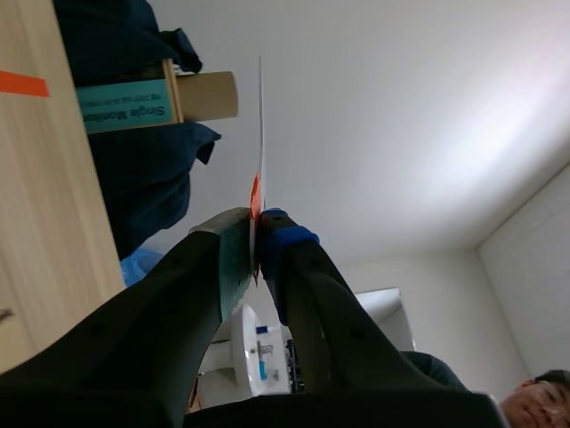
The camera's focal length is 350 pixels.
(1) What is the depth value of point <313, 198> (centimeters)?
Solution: 187.9
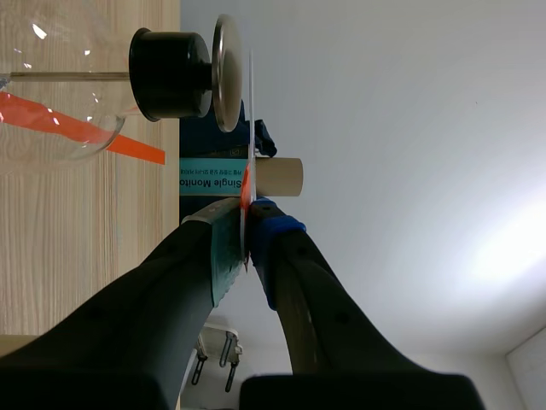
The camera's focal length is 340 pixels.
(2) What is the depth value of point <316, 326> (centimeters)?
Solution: 6.5
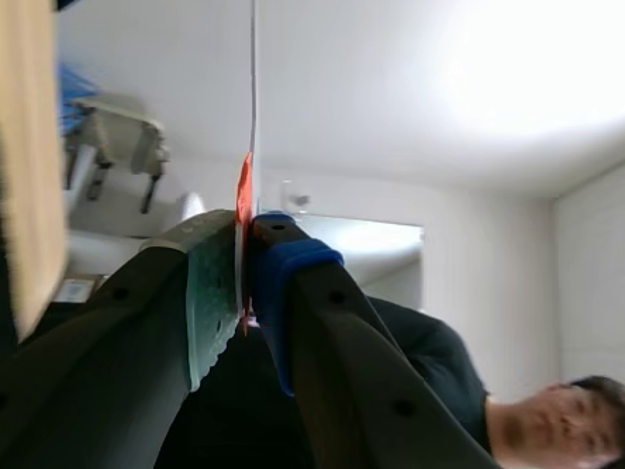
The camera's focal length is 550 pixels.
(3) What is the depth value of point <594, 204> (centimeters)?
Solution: 259.6
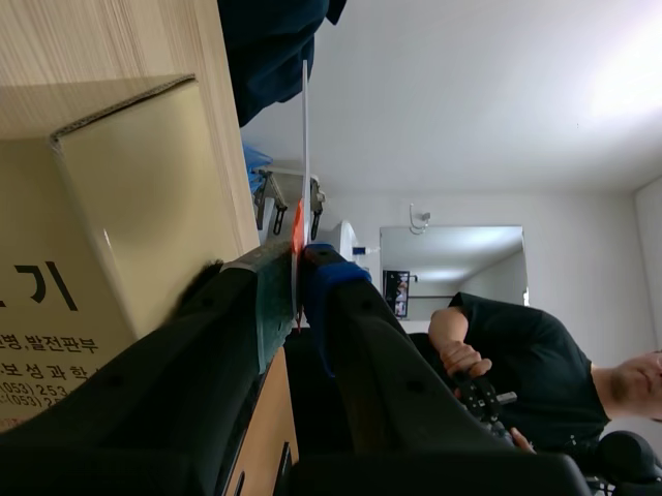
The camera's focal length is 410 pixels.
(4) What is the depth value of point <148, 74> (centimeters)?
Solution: 32.9
